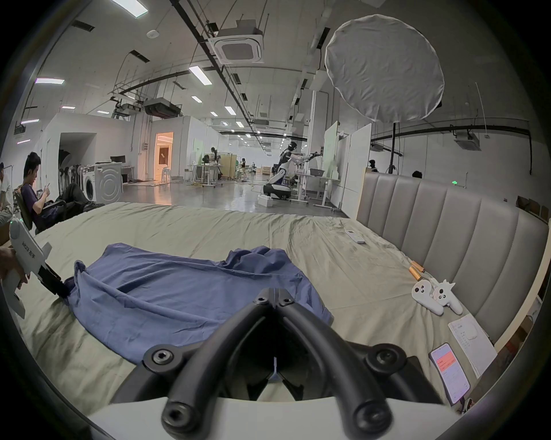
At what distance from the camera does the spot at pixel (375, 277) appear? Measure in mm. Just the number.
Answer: 438
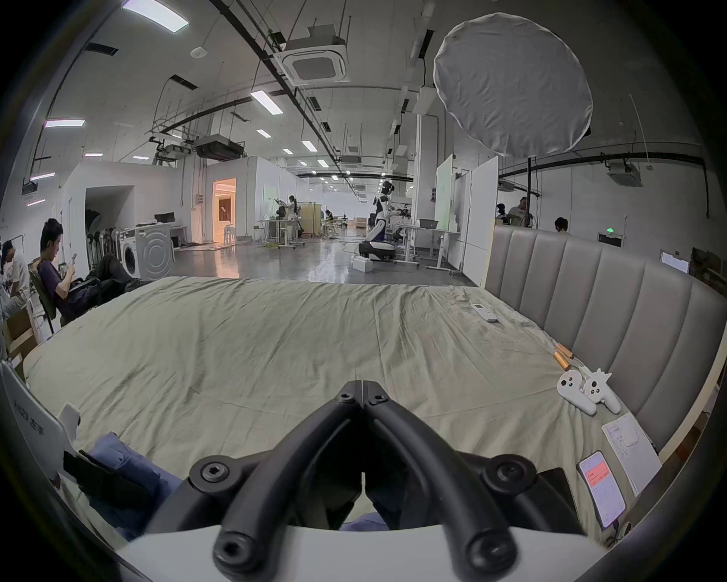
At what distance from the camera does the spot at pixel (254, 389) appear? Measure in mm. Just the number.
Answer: 350
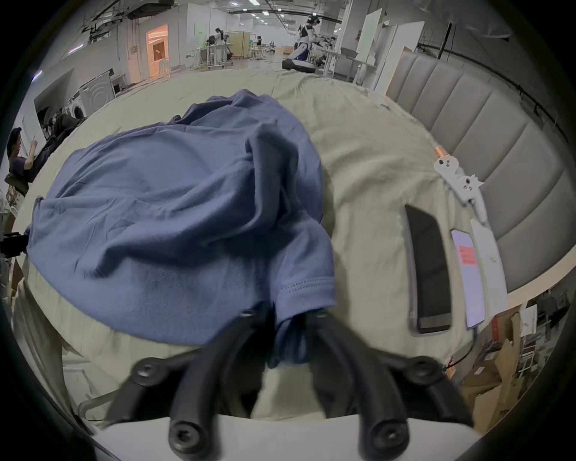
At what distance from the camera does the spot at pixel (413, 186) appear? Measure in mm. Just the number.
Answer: 229
